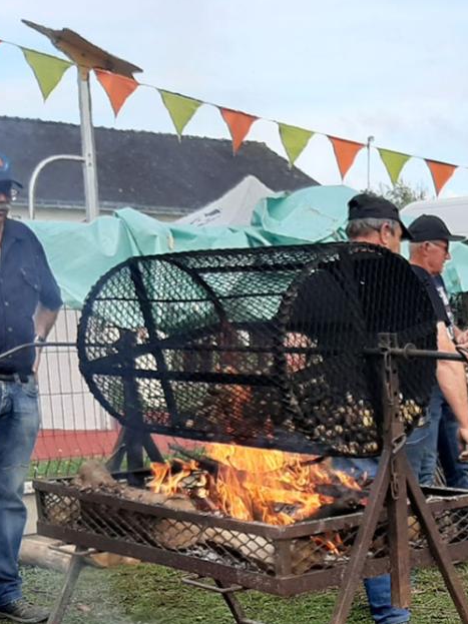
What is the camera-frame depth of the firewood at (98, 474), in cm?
365.4
